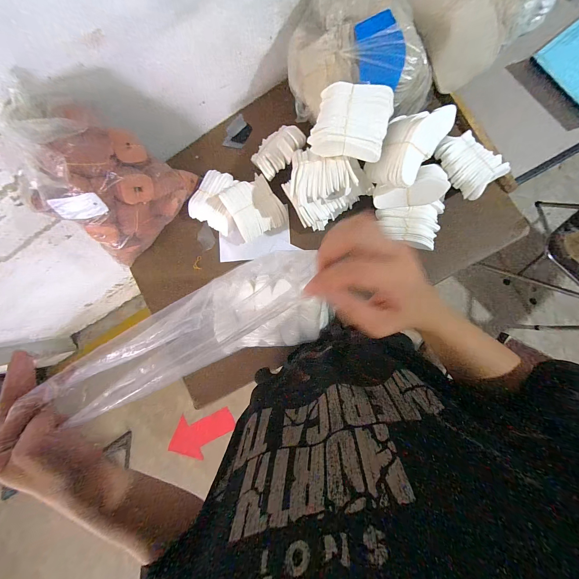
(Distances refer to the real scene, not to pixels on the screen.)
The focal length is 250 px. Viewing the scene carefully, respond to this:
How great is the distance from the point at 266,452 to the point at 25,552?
23.7 centimetres

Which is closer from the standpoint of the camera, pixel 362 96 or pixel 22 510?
pixel 22 510

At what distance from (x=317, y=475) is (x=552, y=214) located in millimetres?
1814

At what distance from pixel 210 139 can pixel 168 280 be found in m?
0.49

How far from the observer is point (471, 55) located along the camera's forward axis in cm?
52.8

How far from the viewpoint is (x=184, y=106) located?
657mm

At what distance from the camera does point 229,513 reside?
23.3 centimetres

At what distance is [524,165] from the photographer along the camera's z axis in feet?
2.24

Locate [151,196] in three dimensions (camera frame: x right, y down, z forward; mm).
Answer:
(-341, -230, 617)

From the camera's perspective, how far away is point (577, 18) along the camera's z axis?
0.61m

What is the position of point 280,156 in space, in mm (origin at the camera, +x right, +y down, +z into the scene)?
(-21, -331, 620)

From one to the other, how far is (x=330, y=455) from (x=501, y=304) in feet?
5.20

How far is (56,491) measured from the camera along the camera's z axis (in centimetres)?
25.3

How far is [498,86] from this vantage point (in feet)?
2.14

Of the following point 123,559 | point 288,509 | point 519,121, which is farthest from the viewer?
point 519,121

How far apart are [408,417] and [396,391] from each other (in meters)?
0.04

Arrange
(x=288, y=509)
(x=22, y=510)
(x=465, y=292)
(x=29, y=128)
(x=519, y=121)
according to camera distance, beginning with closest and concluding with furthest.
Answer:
(x=288, y=509), (x=22, y=510), (x=29, y=128), (x=519, y=121), (x=465, y=292)

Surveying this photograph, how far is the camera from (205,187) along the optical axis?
0.70 metres

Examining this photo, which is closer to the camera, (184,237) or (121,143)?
(121,143)

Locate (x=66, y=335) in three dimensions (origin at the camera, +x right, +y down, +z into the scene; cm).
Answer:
(-147.5, 30.7, 164.8)

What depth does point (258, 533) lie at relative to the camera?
0.20m

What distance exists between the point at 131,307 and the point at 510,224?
203.2cm

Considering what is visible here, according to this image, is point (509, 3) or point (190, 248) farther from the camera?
point (190, 248)
